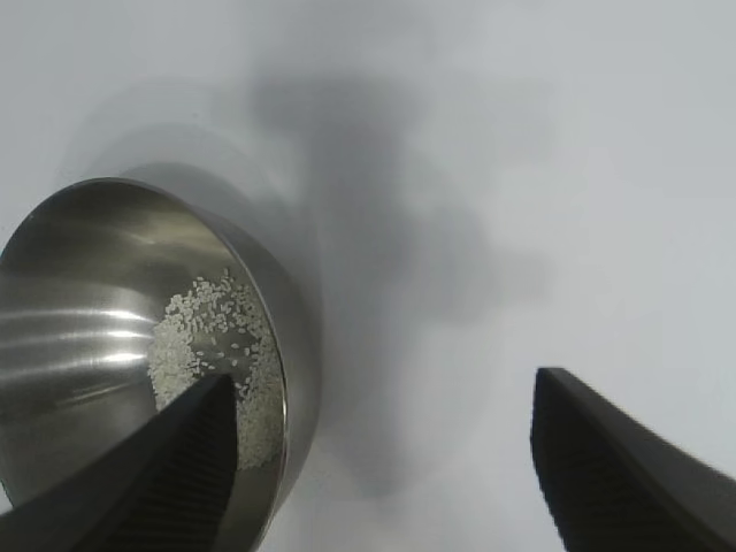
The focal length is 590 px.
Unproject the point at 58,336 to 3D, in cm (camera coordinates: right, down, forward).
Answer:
(-15.7, 3.7, 29.9)

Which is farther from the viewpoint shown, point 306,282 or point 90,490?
point 306,282

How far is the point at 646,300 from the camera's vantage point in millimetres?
236

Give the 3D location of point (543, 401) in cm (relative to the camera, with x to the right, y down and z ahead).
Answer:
(3.3, 2.6, 11.3)

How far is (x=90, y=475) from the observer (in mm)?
82

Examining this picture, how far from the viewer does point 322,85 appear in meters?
0.29

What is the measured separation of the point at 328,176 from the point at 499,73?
0.09 m

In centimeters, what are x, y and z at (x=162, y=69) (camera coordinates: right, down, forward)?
(-11.3, -10.5, 32.3)

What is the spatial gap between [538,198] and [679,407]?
0.10 meters

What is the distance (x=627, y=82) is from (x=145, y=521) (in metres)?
0.23

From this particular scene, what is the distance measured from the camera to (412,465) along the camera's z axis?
0.27 metres

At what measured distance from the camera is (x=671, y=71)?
0.771 ft

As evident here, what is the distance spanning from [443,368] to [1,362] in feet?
0.67

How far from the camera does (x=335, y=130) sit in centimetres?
29.0

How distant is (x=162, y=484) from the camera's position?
85mm

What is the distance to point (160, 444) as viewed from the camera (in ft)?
0.29

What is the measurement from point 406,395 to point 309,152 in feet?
0.42

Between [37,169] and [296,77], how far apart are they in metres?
0.17

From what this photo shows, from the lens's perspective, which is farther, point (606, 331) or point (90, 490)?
point (606, 331)

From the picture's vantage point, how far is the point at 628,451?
8.6cm

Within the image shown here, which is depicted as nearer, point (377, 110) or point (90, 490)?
point (90, 490)
